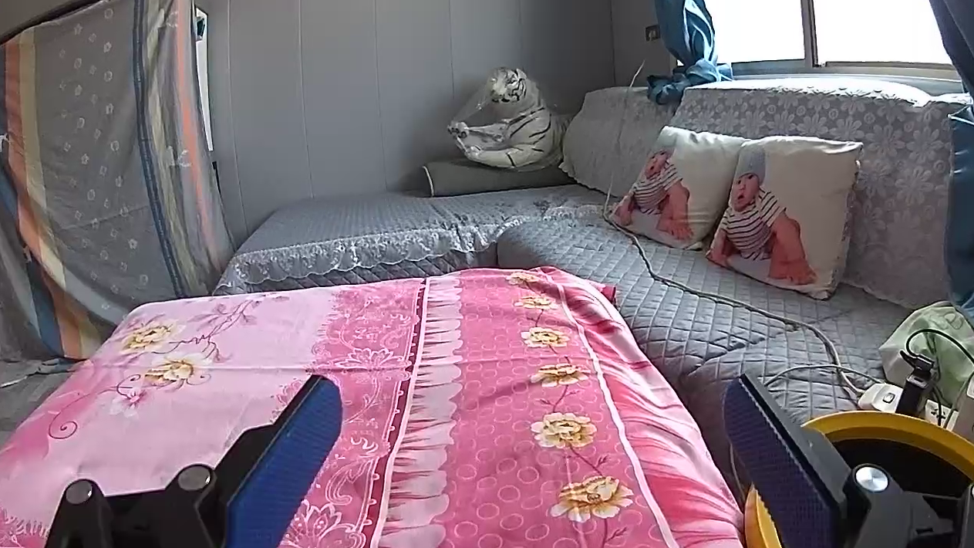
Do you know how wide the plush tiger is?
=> It measures about 0.53 m.
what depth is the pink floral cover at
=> Roughly 0.26 m from the viewpoint.
